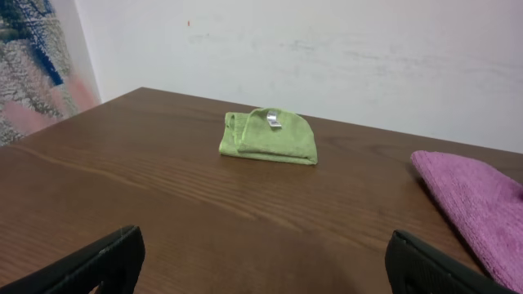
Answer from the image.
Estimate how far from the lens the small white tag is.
50 cm
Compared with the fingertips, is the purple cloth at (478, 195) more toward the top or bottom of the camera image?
top
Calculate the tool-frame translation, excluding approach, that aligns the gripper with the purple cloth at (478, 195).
29 cm to the right; 15 cm down
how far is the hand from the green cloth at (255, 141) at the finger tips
36 cm
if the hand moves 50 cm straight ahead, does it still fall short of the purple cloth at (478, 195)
no
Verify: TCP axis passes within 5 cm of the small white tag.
no
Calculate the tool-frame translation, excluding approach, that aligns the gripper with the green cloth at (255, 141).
2 cm to the left; 12 cm down
